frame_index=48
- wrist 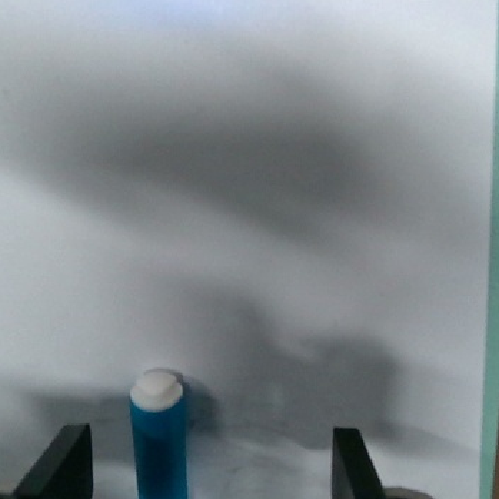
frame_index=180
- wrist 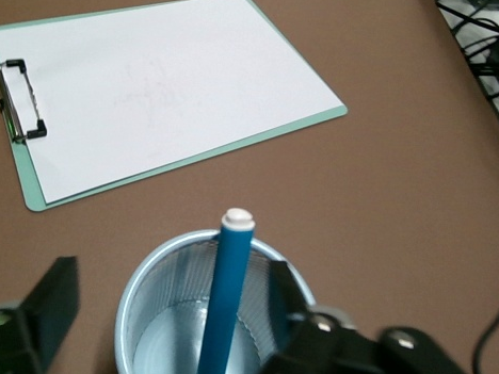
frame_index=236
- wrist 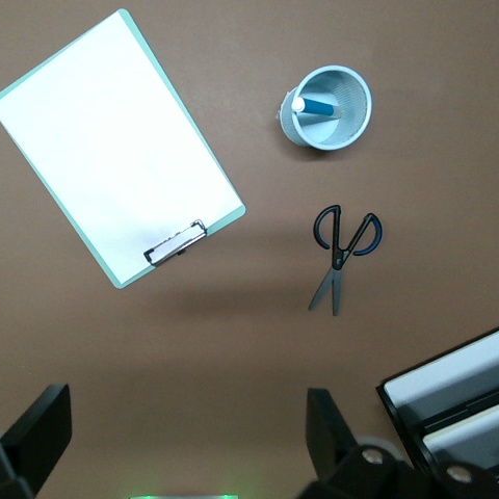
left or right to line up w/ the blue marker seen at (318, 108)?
Right, judging by the image.
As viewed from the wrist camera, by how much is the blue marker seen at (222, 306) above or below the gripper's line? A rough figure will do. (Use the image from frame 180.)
Estimate: 1 inch down.
